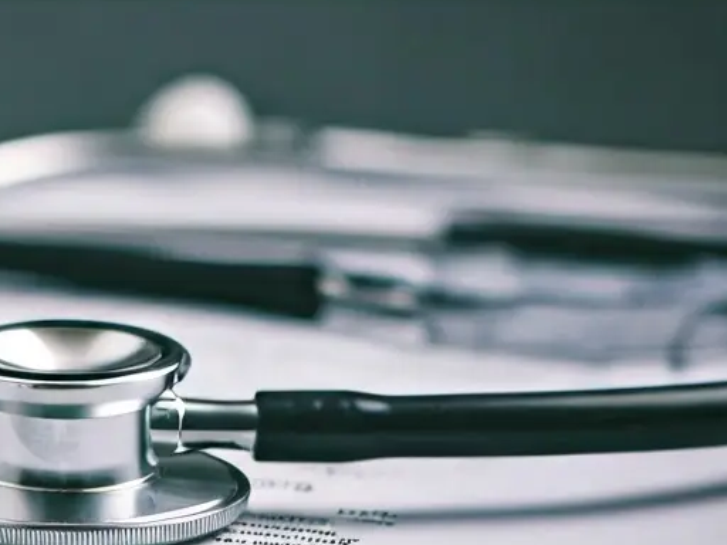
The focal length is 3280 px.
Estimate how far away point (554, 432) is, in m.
0.468
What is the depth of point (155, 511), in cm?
46.2
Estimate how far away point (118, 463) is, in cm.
46.5
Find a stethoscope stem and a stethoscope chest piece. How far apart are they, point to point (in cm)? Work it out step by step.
Stethoscope stem: pixel (203, 423), depth ≈ 46.8 cm
Stethoscope chest piece: pixel (64, 449), depth ≈ 46.2 cm
Difference in the image plane ≈ 2.0 cm
Depth difference = 46.8 - 46.2 = 0.6 cm
Total distance = √(difference in the image plane² + depth difference²) = √(2.0² + 0.6²) = 2.1 cm
